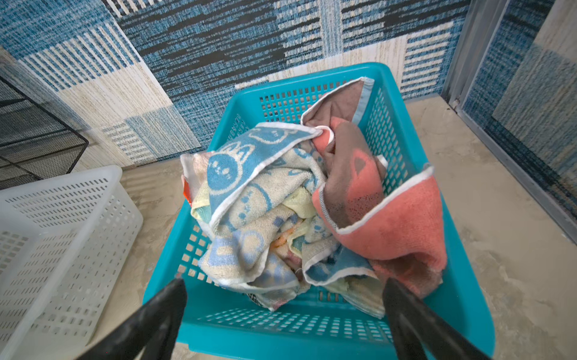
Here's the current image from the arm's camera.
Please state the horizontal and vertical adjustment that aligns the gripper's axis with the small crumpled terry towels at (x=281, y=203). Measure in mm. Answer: left 2; down 39
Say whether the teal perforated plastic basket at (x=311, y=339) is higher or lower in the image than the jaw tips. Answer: lower
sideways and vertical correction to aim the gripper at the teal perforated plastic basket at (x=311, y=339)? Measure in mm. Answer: right 19; down 65
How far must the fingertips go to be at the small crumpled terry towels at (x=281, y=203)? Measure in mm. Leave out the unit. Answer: 135
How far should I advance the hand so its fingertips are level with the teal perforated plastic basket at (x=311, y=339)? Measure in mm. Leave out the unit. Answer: 14
